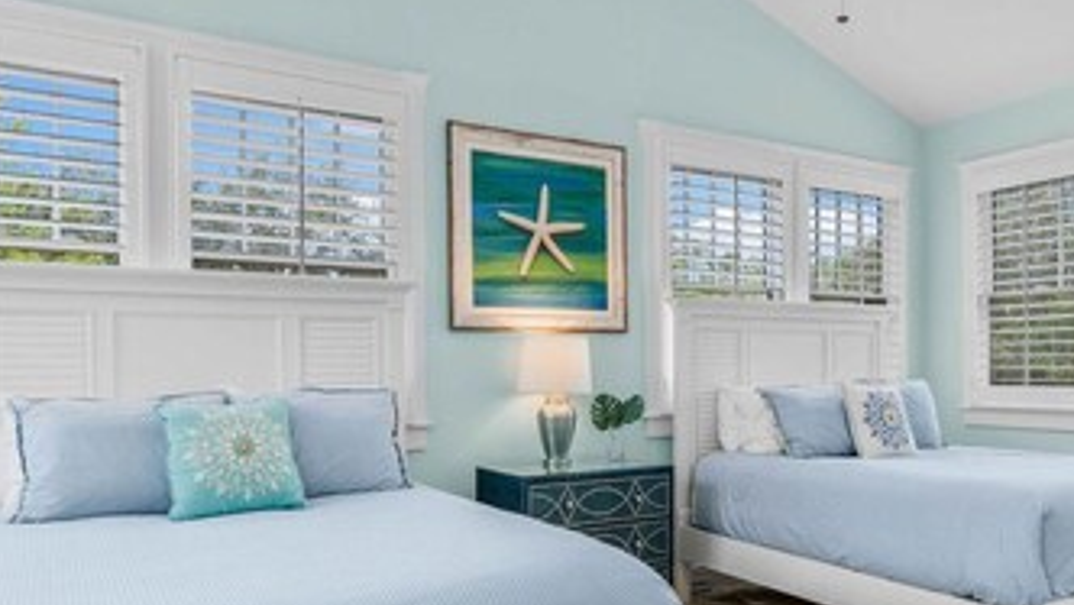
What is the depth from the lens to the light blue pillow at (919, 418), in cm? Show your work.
Edge pixels: (914, 378), (930, 449)
Actual size parallel to the image plane ≈ 36.0 cm
Apparent size = √((930 − 914)² + (449 − 378)²) = 73 px
Focal length ≈ 970 px
Depth = focal length × actual size / apparent size = 970 × 36.0 / 73 = 478.4 cm
